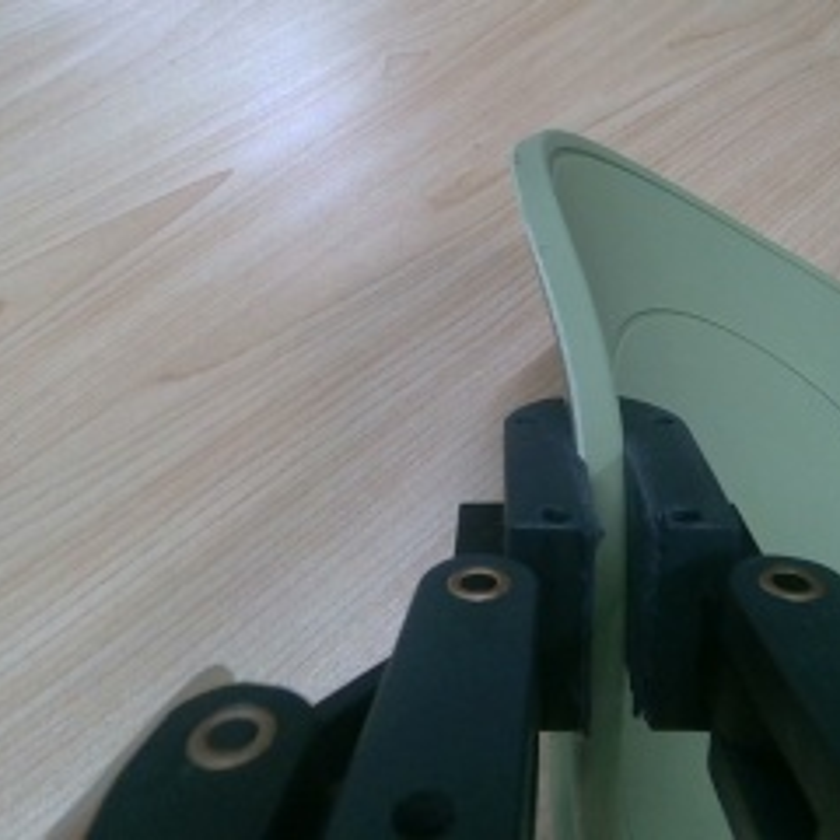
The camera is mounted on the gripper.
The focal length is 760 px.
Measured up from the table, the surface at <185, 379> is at 0.0cm.
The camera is 16.1cm above the table.
